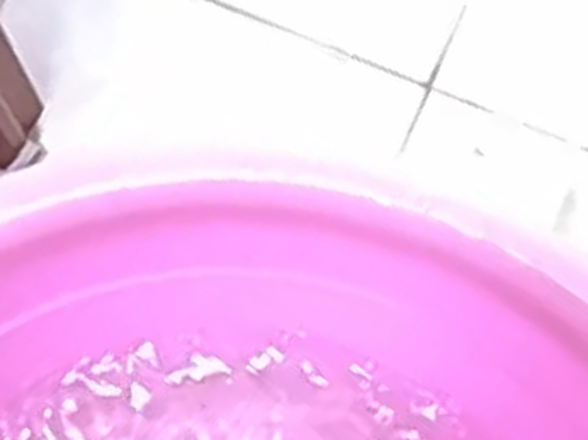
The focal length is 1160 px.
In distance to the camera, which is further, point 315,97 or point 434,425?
point 315,97

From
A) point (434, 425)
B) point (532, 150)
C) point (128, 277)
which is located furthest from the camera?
point (532, 150)

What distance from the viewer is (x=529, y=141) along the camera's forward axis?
77.5 cm

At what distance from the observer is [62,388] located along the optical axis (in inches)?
20.14

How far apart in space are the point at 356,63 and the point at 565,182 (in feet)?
0.53

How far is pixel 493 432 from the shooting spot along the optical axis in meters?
0.50

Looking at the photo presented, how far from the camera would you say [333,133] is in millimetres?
786

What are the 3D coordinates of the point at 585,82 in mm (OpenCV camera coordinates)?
(199, -94, 792)

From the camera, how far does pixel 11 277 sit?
430 millimetres

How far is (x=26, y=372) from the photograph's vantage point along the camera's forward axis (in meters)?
0.49

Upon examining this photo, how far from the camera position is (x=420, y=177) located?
2.519ft

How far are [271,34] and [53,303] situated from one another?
390 mm

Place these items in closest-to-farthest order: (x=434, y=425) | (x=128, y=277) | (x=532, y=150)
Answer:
(x=128, y=277), (x=434, y=425), (x=532, y=150)

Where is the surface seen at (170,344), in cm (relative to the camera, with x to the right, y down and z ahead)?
(-5.4, 5.5, 51.4)

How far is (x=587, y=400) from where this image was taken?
45.9 centimetres

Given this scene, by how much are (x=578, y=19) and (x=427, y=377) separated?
394mm

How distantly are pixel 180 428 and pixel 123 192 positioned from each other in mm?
157

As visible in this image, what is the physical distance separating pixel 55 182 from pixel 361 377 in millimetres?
175

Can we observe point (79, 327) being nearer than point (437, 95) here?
Yes

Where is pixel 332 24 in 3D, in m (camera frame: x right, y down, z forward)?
(0.027, -0.137, 0.810)

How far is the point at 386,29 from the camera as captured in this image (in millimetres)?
807

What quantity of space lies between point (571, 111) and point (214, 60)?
0.24 metres
